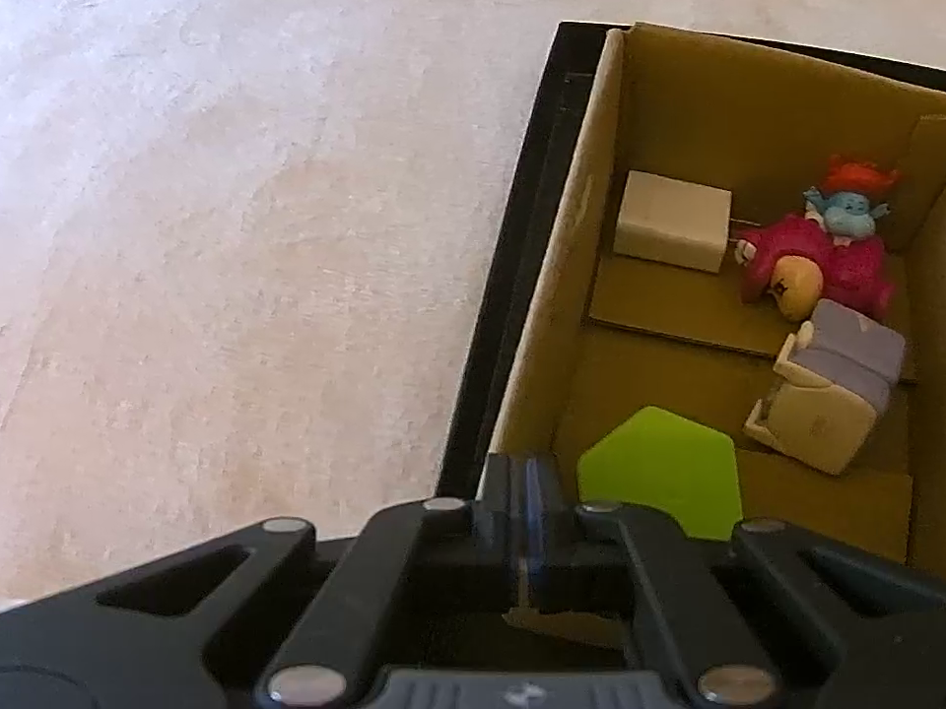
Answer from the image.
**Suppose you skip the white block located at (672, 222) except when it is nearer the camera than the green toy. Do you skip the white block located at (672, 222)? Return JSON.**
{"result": "yes"}

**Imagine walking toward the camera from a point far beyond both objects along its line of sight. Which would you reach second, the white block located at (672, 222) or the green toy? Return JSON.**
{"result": "the green toy"}

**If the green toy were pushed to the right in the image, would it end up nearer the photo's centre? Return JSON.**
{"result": "no"}

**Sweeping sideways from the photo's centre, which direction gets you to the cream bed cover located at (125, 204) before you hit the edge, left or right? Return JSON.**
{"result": "left"}

